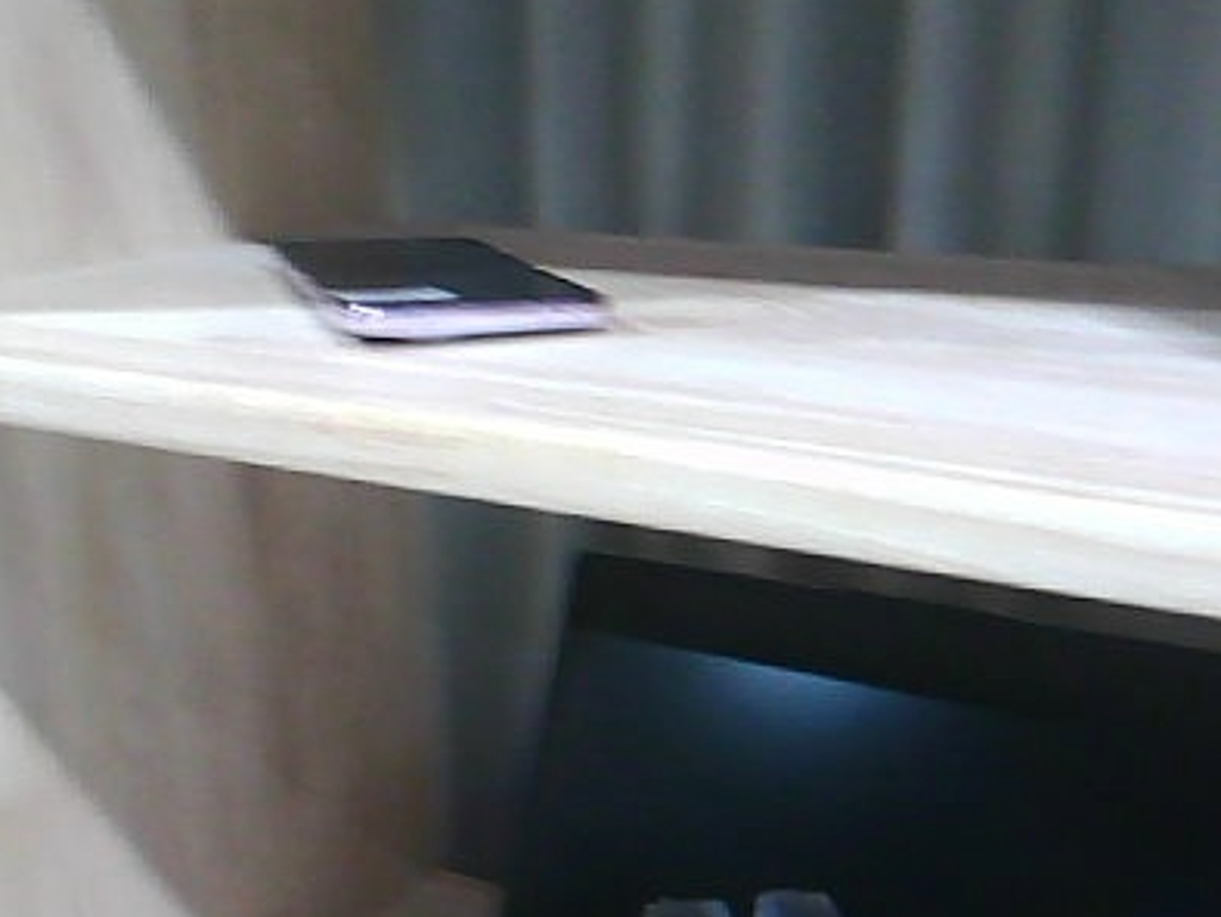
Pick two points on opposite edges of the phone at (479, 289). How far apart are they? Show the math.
Physical size ≈ 8.9 cm
Edge pixels: (299, 289), (590, 289)
Size in the image = 590 - 299 = 291 px
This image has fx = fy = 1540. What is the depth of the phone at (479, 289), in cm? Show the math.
Depth = focal length * physical size / size in the image = 1540 * 8.9 / 291 = 47.1 cm
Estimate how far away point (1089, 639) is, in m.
0.555
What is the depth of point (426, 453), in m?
0.344
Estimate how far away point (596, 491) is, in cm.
32.8
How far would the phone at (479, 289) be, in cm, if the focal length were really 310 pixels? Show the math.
Depth = focal length * physical size / size in the image = 310 * 8.9 / 291 = 9.5 cm
